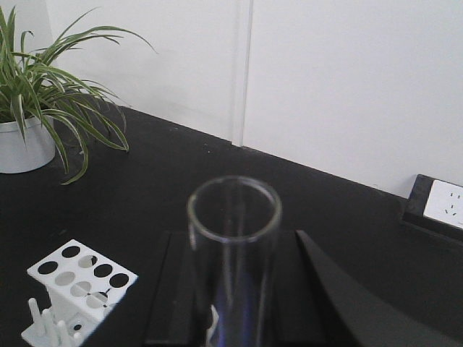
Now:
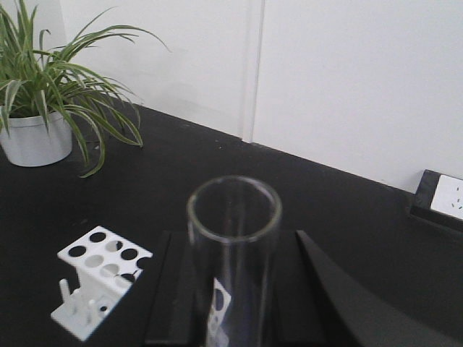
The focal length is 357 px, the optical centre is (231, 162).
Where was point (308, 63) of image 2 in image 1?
[297, 65]
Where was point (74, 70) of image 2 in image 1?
[54, 74]
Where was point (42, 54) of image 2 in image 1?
[23, 56]
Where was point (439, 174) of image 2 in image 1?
[433, 179]
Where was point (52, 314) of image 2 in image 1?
[22, 334]
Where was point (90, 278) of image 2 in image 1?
[60, 297]
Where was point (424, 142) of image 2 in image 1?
[417, 146]
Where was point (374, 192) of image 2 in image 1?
[366, 198]
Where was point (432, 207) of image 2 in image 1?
[425, 214]
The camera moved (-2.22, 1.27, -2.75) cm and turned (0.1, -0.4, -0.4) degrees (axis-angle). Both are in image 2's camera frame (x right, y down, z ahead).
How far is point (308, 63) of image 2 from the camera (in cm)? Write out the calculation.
In image 1: (297, 65)
Lens distortion: small
With the camera's turn undone = (297, 65) rotated by (-0.1, 0.4, 0.4) degrees = (300, 66)
Parallax in x = 300 − 308 = -8 px, too small to triangulate
Estimated depth ≈ 82.4 cm
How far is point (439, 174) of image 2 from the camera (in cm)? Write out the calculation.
In image 1: (433, 179)
Lens distortion: small
With the camera's turn undone = (433, 179) rotated by (-0.1, 0.4, 0.4) degrees = (436, 181)
Parallax in y = 181 − 174 = 7 px, too small to triangulate
Estimated depth ≈ 76.2 cm
